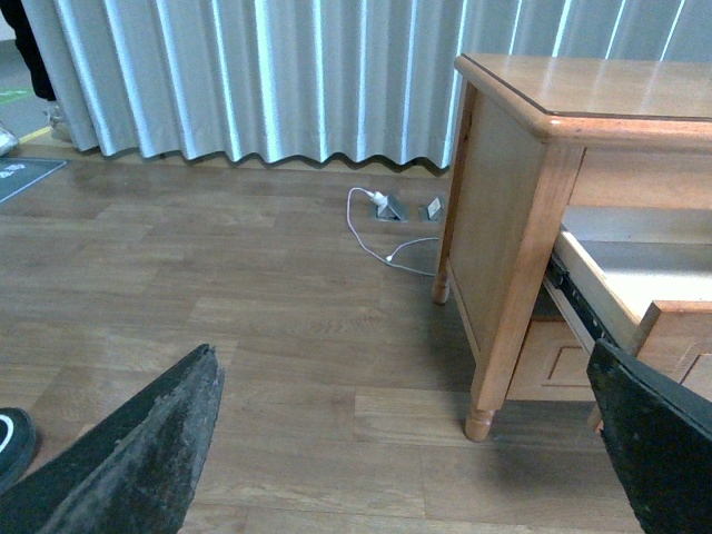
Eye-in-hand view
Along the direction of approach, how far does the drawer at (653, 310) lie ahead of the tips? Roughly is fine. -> 7 inches
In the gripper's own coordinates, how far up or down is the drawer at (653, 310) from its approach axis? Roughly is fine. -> 5 inches down
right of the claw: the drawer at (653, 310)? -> yes
